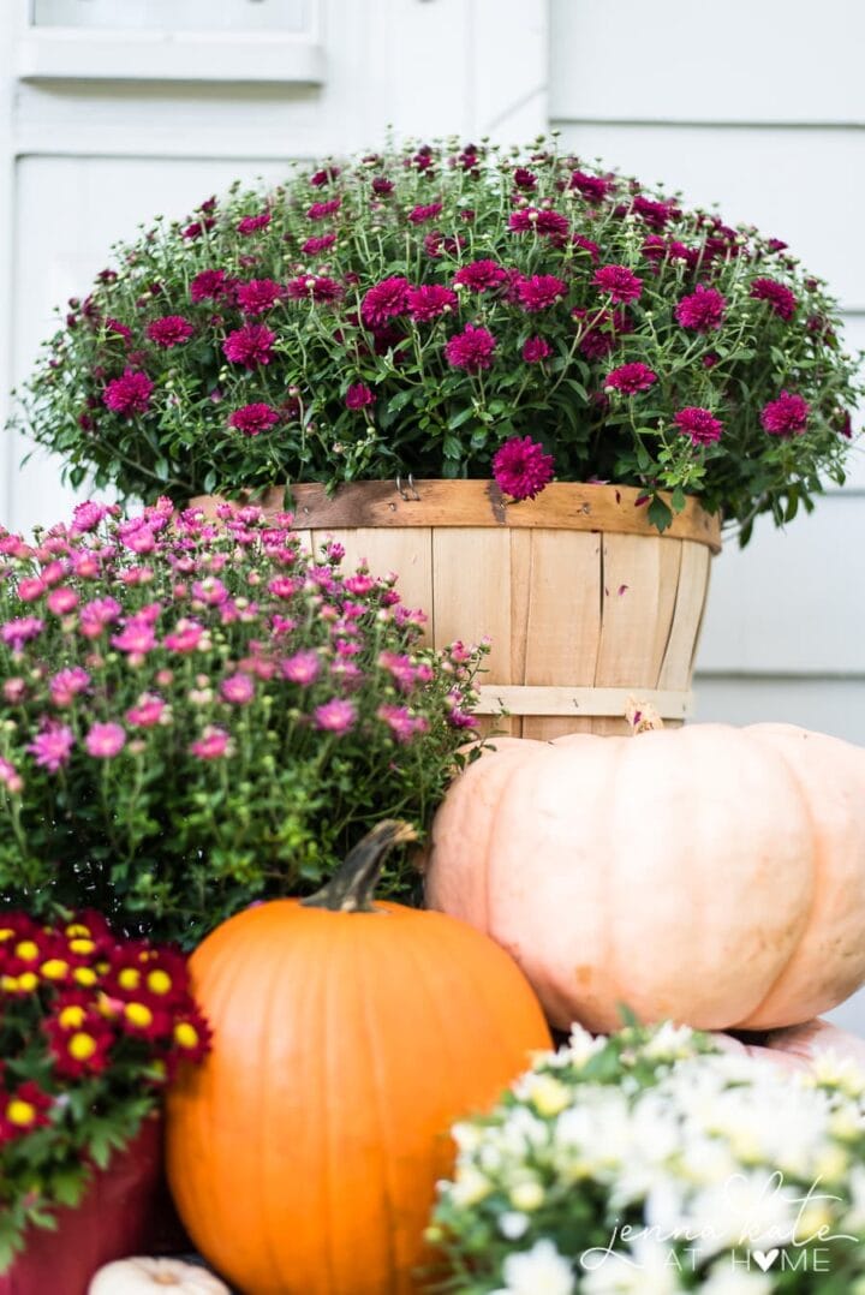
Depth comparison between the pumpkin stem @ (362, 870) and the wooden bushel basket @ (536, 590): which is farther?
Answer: the wooden bushel basket
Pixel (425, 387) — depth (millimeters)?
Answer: 1524 mm
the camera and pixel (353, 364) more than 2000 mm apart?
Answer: no
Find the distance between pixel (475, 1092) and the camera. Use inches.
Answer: 46.2 in
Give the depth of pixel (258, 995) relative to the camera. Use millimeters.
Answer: 1177 mm
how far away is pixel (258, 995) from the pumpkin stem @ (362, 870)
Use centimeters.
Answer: 11.5 cm
